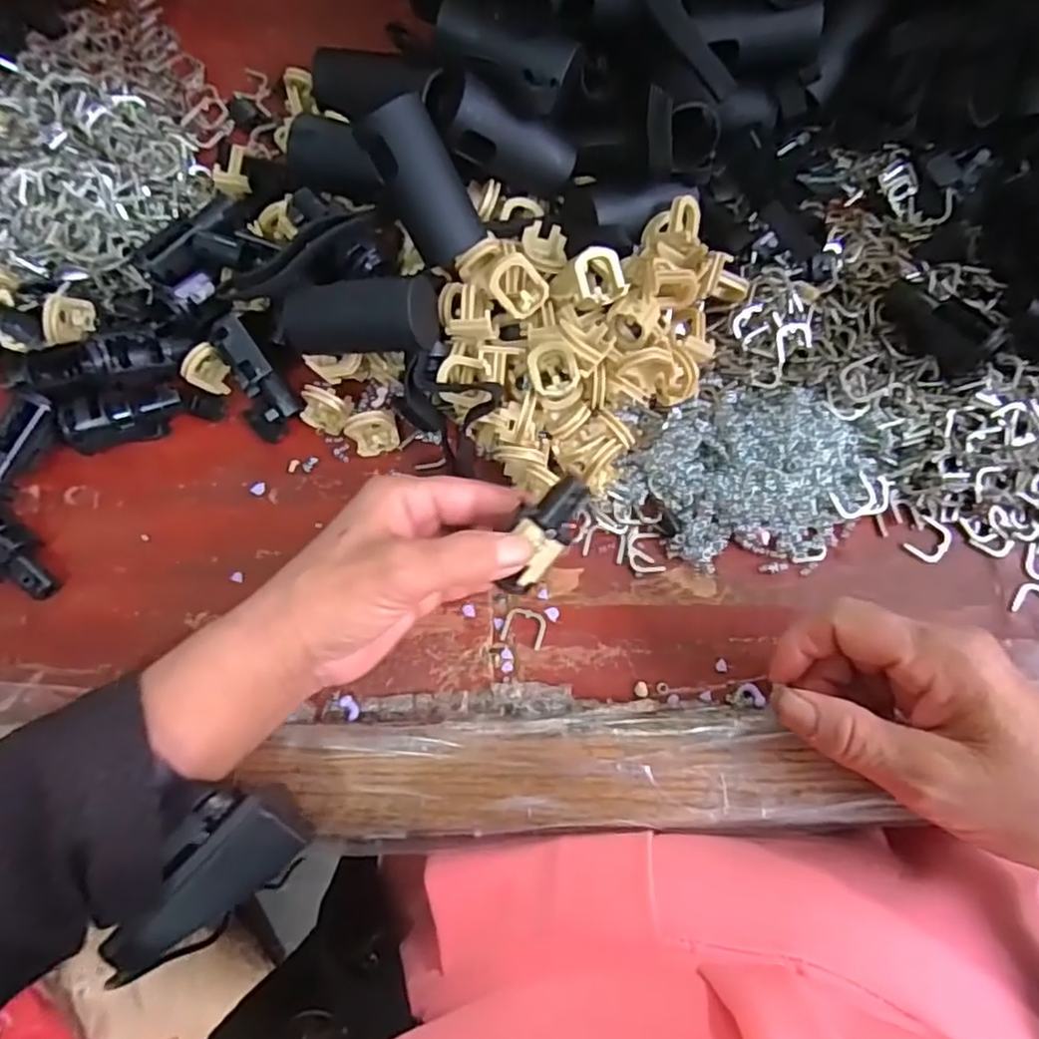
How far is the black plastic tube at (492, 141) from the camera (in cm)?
30.0
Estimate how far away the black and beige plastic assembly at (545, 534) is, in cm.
26.3
